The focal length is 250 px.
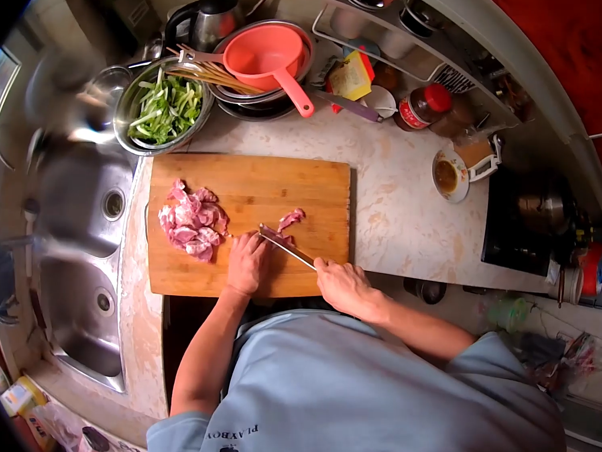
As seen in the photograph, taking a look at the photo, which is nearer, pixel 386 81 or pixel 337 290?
pixel 337 290

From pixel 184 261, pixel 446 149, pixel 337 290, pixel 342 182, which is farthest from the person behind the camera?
pixel 446 149

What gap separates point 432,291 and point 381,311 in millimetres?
964

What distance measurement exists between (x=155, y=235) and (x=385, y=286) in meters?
1.24

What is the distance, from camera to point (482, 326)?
117.5 centimetres

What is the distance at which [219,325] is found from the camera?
0.39m

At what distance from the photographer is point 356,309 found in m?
0.38

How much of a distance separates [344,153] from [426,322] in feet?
1.36

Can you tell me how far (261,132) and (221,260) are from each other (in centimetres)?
29.3

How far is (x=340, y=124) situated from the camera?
0.57m

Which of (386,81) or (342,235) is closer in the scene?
(342,235)

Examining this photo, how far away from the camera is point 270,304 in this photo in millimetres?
944

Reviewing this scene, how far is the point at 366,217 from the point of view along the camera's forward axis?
585 mm

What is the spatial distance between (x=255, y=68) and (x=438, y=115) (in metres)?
0.46

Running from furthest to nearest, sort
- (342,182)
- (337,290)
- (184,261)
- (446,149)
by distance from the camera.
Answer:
(446,149) > (342,182) > (184,261) > (337,290)

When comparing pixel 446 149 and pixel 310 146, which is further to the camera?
pixel 446 149

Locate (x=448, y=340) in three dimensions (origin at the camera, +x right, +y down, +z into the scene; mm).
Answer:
(235, 191, 320)

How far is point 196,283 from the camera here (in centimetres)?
49.3

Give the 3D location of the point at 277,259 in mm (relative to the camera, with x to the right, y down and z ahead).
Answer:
(-50, 70, 517)

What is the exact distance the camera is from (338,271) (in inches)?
16.07

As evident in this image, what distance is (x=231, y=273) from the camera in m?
0.48

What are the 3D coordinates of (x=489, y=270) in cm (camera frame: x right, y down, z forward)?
(62.8, 15.3, 64.2)

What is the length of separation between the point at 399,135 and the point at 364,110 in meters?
0.12
